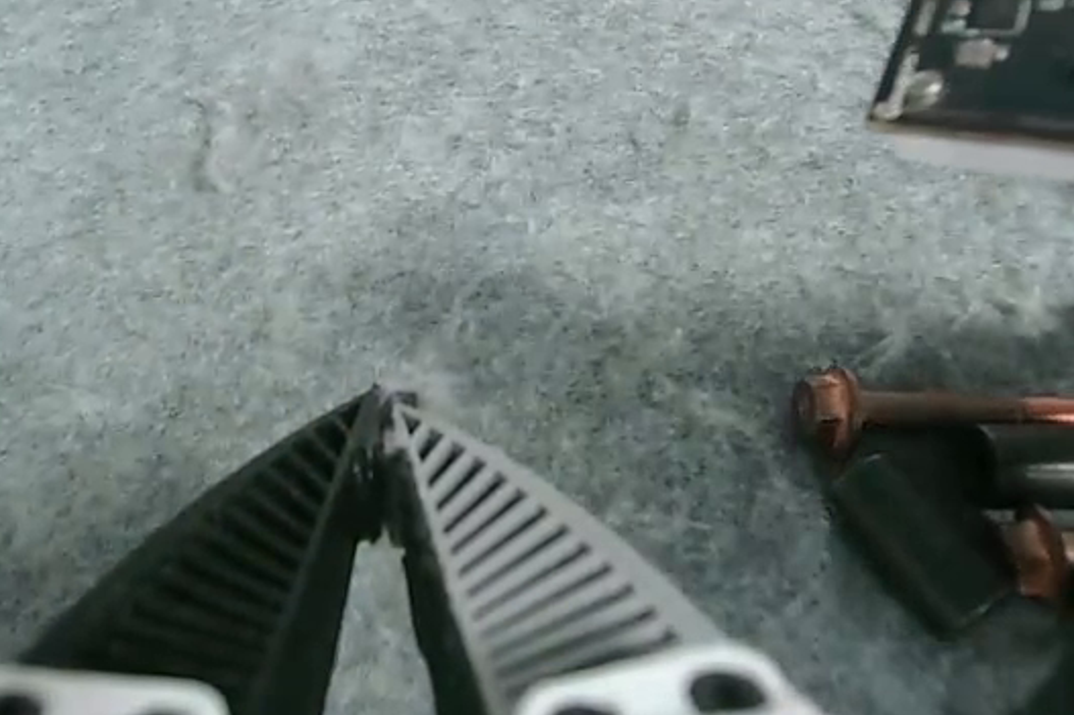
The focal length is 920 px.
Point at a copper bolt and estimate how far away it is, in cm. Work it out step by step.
Location: (1046, 555)
Opposite edges: (1025, 593), (1055, 526)
Apparent size = sqrt((1055 - 1025)**2 + (593 - 526)**2) = 73 px
Physical size ~ 1.4 cm
Depth = focal length * physical size / apparent size = 920 * 1.4 / 73 = 17.6 cm
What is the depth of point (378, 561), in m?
0.197
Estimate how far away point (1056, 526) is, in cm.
17.9
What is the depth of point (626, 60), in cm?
29.7
